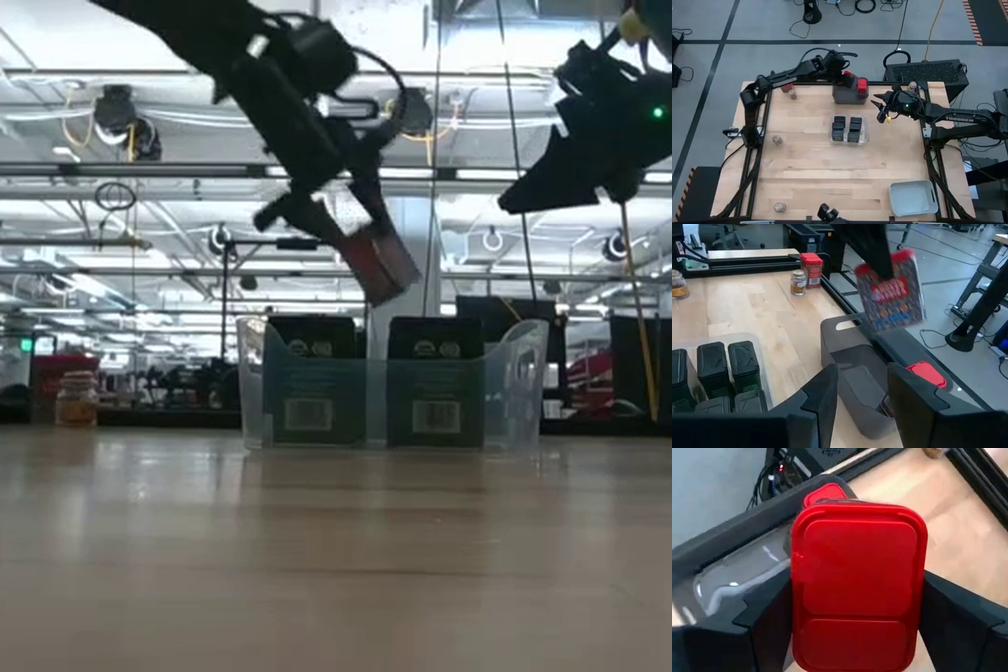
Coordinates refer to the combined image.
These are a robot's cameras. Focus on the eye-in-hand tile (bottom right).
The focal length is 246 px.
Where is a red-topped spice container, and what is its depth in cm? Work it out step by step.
Location: (857, 588)
Endpoints: (792, 580), (922, 580)
Apparent size = 922 − 792 = 130 px
Real size ≈ 4.6 cm
Depth = focal length × real size ÷ apparent size = 246 × 4.6 ÷ 130 = 8.7 cm
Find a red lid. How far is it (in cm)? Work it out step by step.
Location: (857, 551)
Endpoints: (790, 580), (922, 580)
Apparent size = 922 − 790 = 132 px
Real size ≈ 4.6 cm
Depth = focal length × real size ÷ apparent size = 246 × 4.6 ÷ 132 = 8.6 cm
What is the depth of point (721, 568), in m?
0.28
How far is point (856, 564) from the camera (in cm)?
8.2
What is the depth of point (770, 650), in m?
0.07
